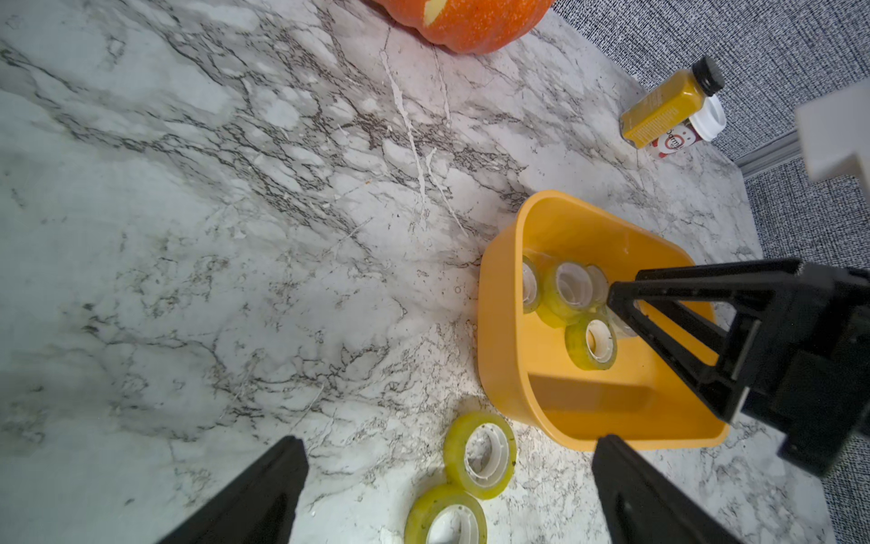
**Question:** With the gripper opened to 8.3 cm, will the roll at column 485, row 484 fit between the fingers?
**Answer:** Yes

